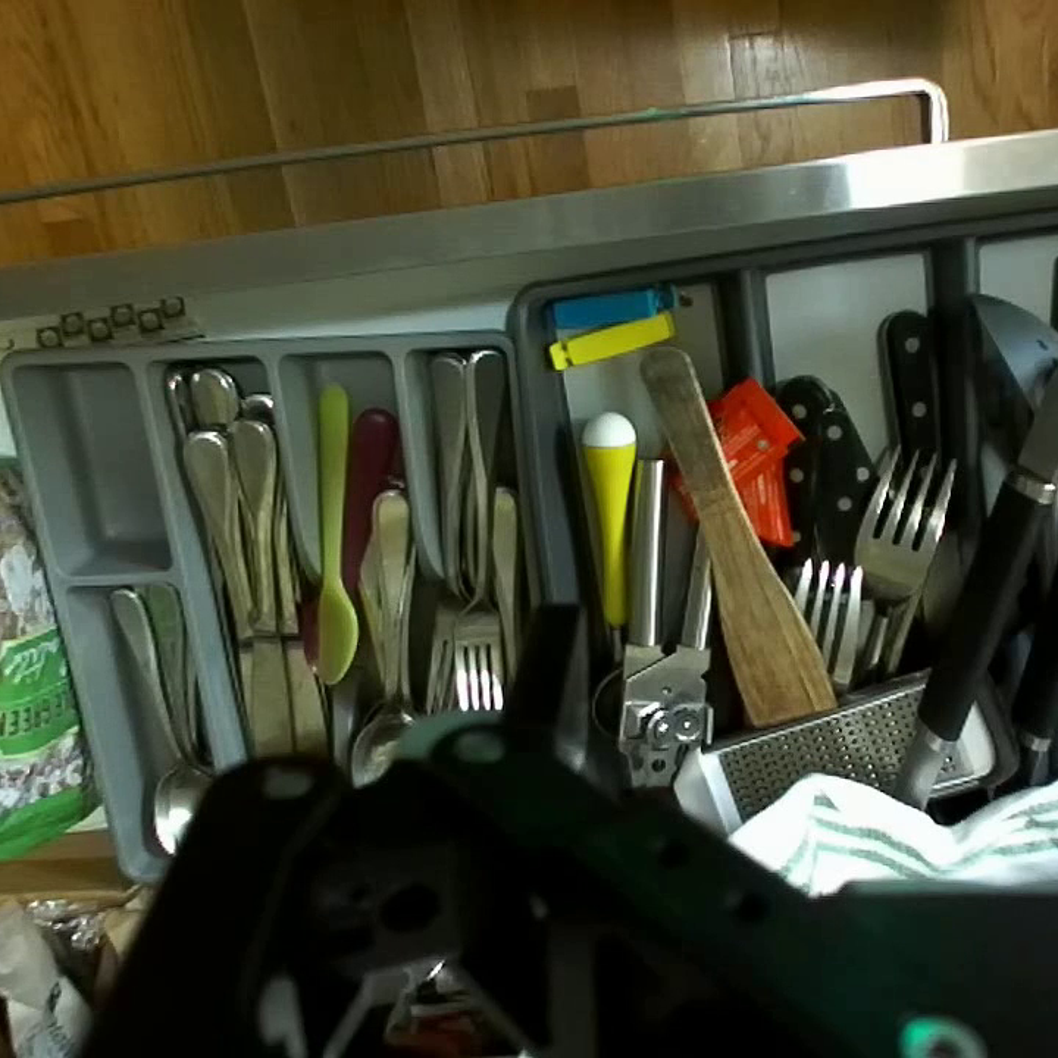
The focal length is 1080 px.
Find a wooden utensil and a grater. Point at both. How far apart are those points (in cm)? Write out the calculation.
Wooden utensil: at (779, 666), depth: about 56.2 cm
Grater: at (844, 744), depth: about 57.2 cm
Gap in the image plane: about 5.5 cm
Depth gap = 57.2 - 56.2 = 1.0 cm
Distance = sqrt(gap in the image plane^2 + depth gap^2) = sqrt(5.5^2 + 1.0^2) = 5.6 cm
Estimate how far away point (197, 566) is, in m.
0.569
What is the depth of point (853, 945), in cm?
7.7
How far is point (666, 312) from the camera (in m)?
0.543
